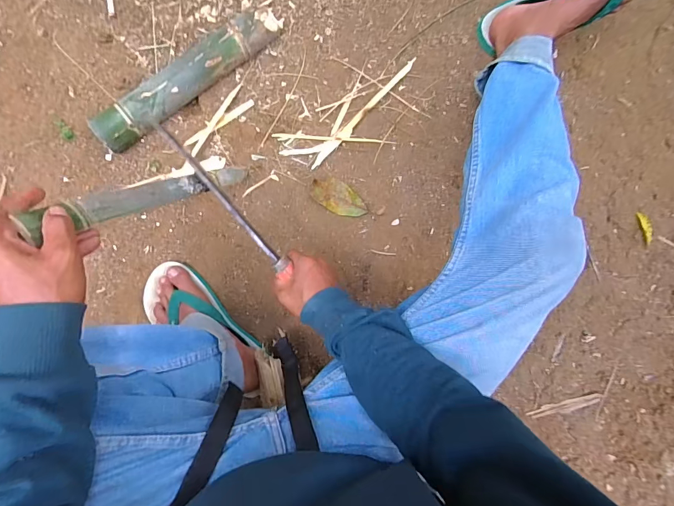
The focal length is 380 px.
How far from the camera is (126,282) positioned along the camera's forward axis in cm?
63.7

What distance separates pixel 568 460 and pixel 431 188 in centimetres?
58.7

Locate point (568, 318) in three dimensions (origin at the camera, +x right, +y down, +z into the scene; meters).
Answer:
(0.446, 0.125, 0.726)

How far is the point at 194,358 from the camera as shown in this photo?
1.696 ft

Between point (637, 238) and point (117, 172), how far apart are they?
95.9cm

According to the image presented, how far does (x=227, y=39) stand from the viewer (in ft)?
1.926

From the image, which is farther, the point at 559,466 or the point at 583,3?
the point at 583,3

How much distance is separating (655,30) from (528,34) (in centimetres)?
36.4

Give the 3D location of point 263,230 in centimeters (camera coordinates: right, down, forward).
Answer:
(-12.7, -3.9, 65.4)

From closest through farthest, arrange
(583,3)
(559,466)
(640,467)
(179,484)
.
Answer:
(559,466), (179,484), (583,3), (640,467)

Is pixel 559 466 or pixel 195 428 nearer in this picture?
pixel 559 466

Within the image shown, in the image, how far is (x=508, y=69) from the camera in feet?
1.858

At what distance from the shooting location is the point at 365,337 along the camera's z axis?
448mm

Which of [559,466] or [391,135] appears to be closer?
[559,466]

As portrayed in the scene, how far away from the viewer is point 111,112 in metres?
0.594

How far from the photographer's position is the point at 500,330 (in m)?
0.432

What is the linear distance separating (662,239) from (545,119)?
458 millimetres

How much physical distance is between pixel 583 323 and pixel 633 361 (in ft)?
0.466

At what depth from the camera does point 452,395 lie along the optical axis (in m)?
0.369

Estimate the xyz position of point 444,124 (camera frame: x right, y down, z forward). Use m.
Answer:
(0.194, -0.234, 0.679)

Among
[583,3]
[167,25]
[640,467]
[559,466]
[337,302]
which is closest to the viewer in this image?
[559,466]

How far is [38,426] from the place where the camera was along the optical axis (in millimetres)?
259

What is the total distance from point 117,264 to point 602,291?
0.892m
